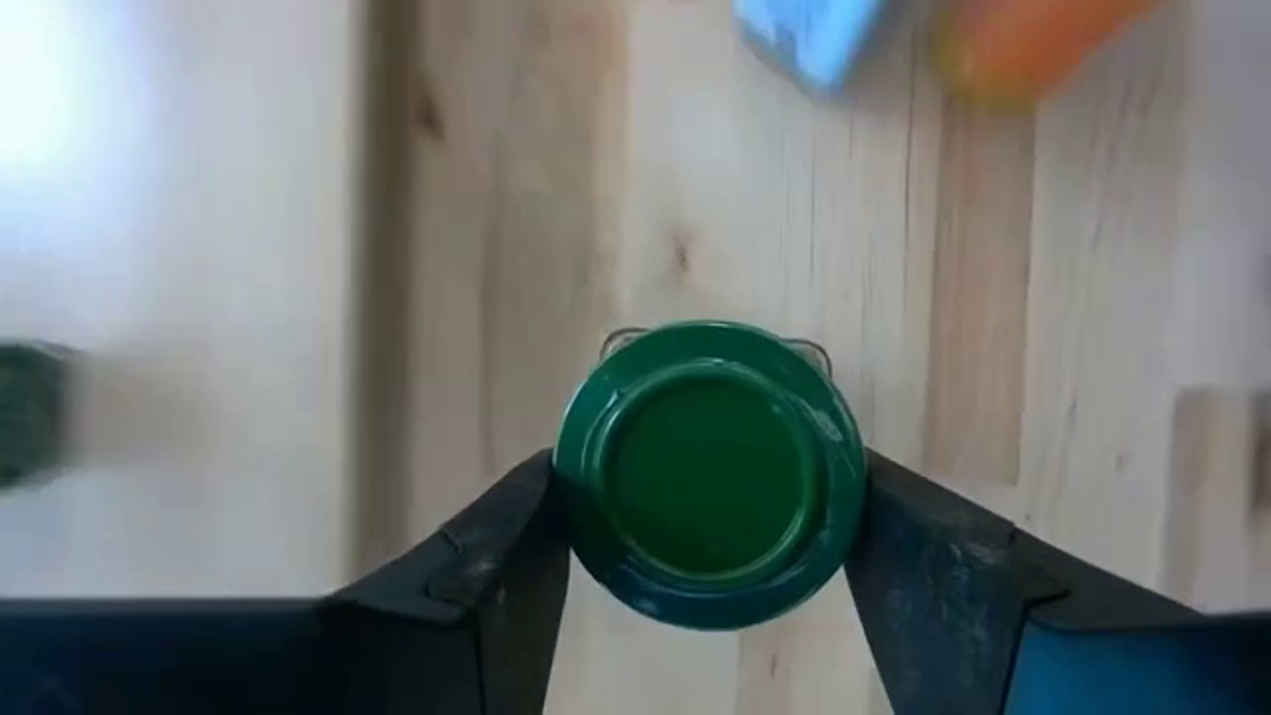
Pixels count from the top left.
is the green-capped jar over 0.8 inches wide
Yes.
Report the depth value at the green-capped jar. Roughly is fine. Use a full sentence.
The camera depth at the green-capped jar is 4 inches.
